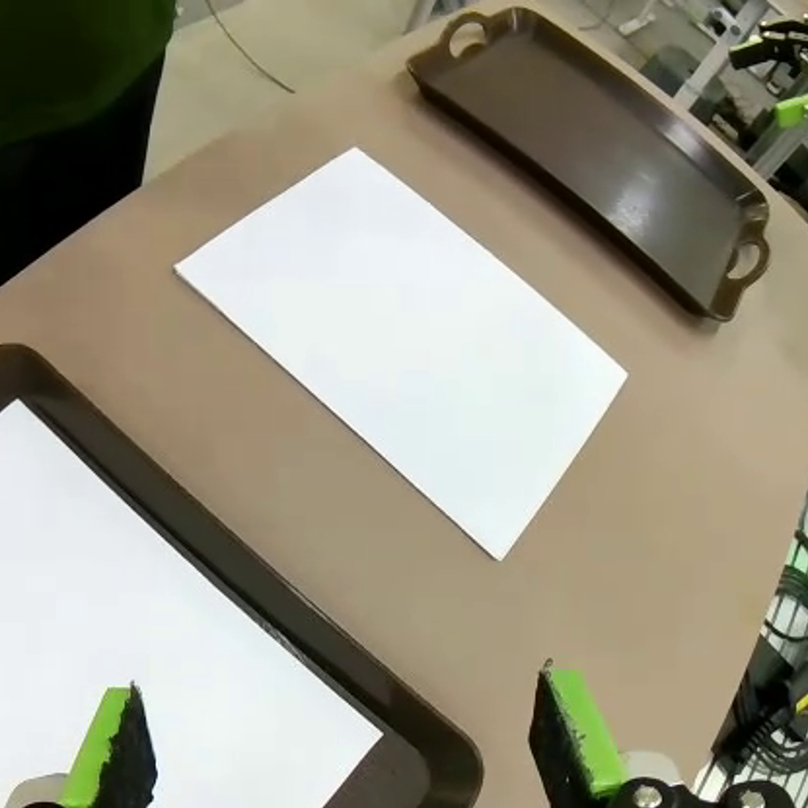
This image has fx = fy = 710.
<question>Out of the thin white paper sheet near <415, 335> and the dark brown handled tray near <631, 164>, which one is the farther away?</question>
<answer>dark brown handled tray</answer>
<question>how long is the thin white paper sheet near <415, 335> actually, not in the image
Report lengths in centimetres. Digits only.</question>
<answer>29.9</answer>
